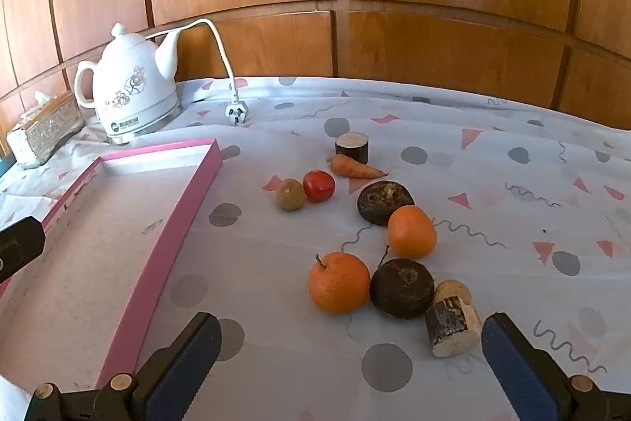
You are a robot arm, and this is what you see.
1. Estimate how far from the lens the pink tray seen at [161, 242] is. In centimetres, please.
20.7 cm
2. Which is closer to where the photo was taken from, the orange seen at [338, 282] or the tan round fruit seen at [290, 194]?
The orange
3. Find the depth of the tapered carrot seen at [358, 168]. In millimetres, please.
320 mm
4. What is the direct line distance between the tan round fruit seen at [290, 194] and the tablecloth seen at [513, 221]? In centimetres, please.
21.0 cm
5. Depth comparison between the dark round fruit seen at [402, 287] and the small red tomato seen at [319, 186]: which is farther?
The small red tomato
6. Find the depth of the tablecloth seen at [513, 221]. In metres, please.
0.279 m
